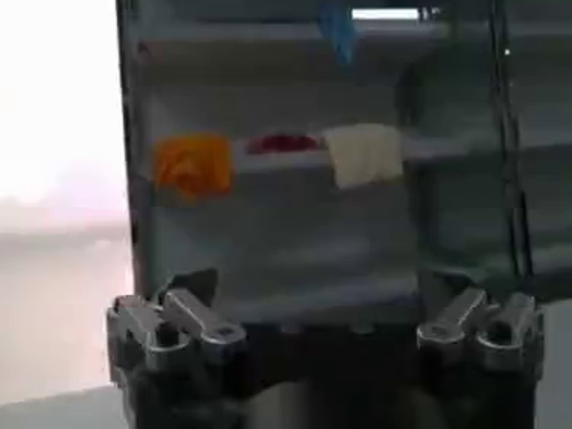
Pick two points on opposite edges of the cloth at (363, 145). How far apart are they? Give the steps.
Actual span ≈ 15.2 cm
Edges: (359, 125), (372, 182)
Span in pixels = √((372 - 359)² + (182 - 125)²) = 58 px
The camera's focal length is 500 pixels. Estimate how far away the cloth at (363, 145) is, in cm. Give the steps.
Distance from the camera = focal length × actual span / span in pixels = 500 × 15.2 / 58 = 131.0 cm
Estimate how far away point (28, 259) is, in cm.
164.1
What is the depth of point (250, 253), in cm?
158.7
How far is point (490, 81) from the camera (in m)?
1.33
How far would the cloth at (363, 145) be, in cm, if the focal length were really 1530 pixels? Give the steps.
Distance from the camera = focal length × actual span / span in pixels = 1530 × 15.2 / 58 = 401.0 cm
